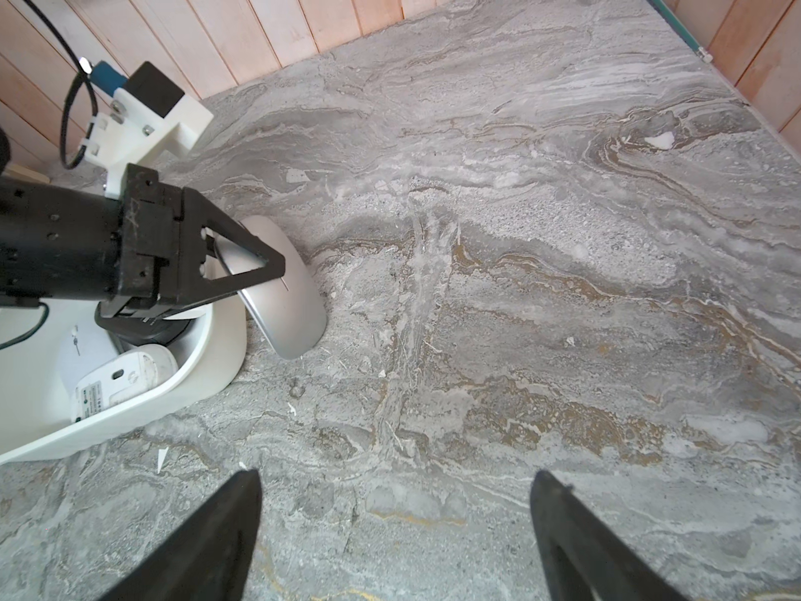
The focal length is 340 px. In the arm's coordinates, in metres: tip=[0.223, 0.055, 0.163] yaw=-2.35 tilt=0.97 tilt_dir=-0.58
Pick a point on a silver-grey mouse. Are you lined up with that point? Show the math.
Silver-grey mouse: at (285, 305)
Spot straight below the gripper: (459, 485)
Offset right in the picture ≈ -0.124 m
Offset up in the picture ≈ 0.119 m
Picture right, in the arm's axes = (cos(yaw), sin(yaw)) = (cos(-2.35), sin(-2.35)) = (-0.703, -0.711)
Picture up, in the arm's axes = (-sin(yaw), cos(yaw)) = (0.711, -0.703)
Move = offset right × picture right + offset up × picture up = -0.124 × (-0.703, -0.711) + 0.119 × (0.711, -0.703) = (0.172, 0.005) m
New position = tip + move = (0.223, 0.055) + (0.172, 0.005) = (0.395, 0.060) m
Distance to move = √(0.172² + 0.005²) = 0.172 m
Lined up (within 0.02 m)? 0.172 ≥ 0.02, so no
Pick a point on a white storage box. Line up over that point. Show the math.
White storage box: at (15, 409)
Spot straight below the gripper: (459, 485)
Offset right in the picture ≈ -0.408 m
Offset up in the picture ≈ 0.053 m
Picture right, in the arm's axes = (cos(yaw), sin(yaw)) = (cos(-2.35), sin(-2.35)) = (-0.703, -0.711)
Picture up, in the arm's axes = (-sin(yaw), cos(yaw)) = (0.711, -0.703)
Move = offset right × picture right + offset up × picture up = -0.408 × (-0.703, -0.711) + 0.053 × (0.711, -0.703) = (0.325, 0.253) m
New position = tip + move = (0.223, 0.055) + (0.325, 0.253) = (0.548, 0.308) m
Distance to move = √(0.325² + 0.253²) = 0.412 m
Lined up already (within 0.02 m)? 0.412 ≥ 0.02, so no
